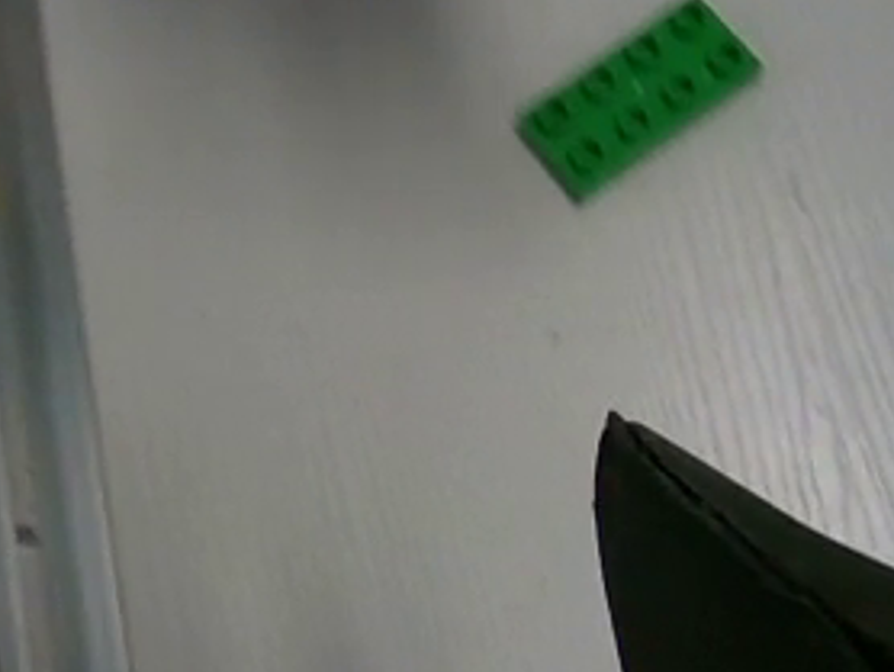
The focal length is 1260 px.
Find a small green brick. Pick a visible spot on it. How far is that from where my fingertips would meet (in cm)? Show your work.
Where the fingertips would meet: at (256, 451), depth ≈ 14.9 cm
Small green brick: at (683, 65), depth ≈ 36.0 cm
Ahead = object depth - fingertip depth = 36.0 - 14.9 = 21.1 cm
Right of the fingertips ≈ 11.3 cm
Down from the fingertips ≈ -8.7 cm
Distance = √(ahead² + right² + down²) = √(21.1² + 11.3² + (-8.7)²) = 25.5 cm
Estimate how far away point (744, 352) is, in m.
0.343
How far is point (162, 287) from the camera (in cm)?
38.0
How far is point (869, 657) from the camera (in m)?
0.082
